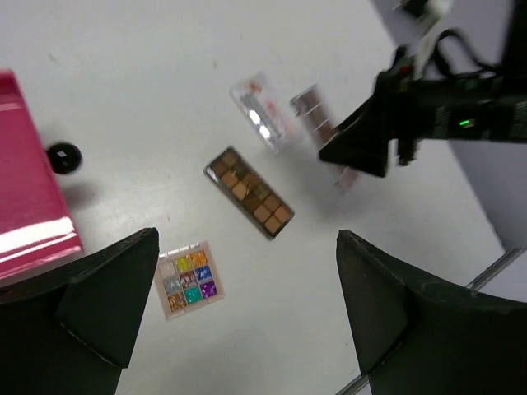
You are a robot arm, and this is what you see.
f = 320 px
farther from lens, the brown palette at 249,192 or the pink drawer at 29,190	brown palette
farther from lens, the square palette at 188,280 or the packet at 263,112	packet
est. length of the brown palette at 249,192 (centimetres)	13.0
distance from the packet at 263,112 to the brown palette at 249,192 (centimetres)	13.1
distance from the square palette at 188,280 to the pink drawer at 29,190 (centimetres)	18.4
